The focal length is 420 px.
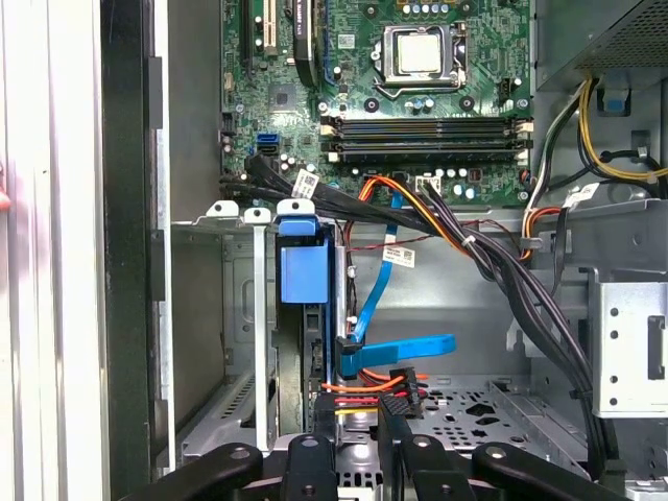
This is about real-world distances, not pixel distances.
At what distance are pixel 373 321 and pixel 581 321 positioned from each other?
16.7 cm

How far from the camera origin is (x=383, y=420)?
140 mm

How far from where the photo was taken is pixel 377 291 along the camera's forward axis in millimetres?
287

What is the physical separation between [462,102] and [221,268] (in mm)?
236

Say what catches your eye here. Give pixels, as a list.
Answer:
- blue data cable (402, 348)

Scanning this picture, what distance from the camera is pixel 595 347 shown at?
18.8 cm

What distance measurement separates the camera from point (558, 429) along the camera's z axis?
261 millimetres

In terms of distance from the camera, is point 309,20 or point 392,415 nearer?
point 392,415

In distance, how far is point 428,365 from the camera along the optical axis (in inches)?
13.79

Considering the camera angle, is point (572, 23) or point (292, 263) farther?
point (572, 23)

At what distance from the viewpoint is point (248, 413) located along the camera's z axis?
249mm

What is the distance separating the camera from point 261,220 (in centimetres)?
19.1

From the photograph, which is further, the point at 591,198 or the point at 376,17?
the point at 376,17

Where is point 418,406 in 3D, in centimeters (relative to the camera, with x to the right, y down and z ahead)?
(4.2, 7.3, 20.1)

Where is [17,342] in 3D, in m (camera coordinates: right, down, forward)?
(-0.282, 0.077, 0.366)

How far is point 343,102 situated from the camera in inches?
13.01

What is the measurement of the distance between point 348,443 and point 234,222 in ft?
0.439

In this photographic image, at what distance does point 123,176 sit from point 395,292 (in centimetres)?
23.4
